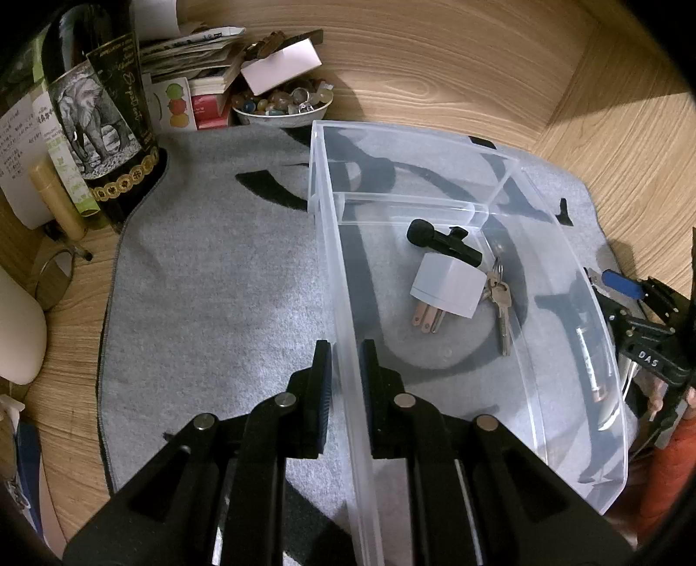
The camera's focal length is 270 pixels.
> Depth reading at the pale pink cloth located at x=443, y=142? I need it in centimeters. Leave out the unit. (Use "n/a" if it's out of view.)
n/a
> what is distance of point x=364, y=479 to the camera
I need it in centimeters. Leave out the unit.
5.8
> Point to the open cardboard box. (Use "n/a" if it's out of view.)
n/a
> At which pixel can you see the white plug adapter, and how far away, in centimeters? (Use "n/a" if it's out of view.)
x=448, y=289, 13.5 centimetres
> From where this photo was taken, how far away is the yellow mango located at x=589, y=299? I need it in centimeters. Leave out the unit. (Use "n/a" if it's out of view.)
n/a
